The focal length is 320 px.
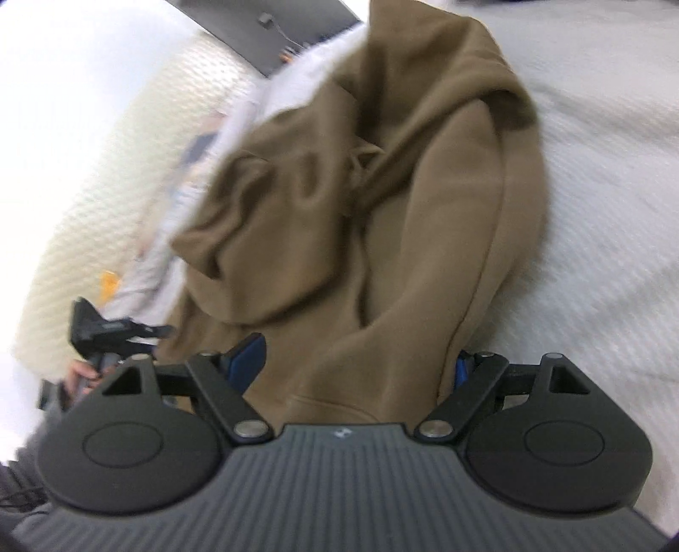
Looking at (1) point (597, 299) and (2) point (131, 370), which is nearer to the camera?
(2) point (131, 370)

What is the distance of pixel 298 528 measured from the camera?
0.034 meters

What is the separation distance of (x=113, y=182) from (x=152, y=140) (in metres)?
0.256

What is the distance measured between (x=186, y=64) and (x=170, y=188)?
0.672m

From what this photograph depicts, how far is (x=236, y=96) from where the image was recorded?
1336 millimetres

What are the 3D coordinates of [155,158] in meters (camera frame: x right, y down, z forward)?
(-0.831, -0.464, 1.122)

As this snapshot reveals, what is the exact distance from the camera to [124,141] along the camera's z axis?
101.7 cm

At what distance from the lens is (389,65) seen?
272 mm

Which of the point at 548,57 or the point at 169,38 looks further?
the point at 169,38

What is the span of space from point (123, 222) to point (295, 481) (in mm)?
1363

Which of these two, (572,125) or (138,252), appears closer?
(572,125)

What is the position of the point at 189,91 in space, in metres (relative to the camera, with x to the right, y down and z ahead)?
(-0.749, -0.823, 1.187)

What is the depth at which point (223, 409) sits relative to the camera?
0.201 ft

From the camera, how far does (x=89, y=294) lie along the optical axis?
936 mm

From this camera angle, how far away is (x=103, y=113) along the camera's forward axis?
0.944m

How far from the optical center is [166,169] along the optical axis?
1.154 m

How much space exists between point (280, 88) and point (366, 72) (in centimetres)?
89.5

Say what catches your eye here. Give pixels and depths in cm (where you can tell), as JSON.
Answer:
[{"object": "hoodie", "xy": [382, 212]}, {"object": "quilted headboard", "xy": [106, 191], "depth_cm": 98.1}]
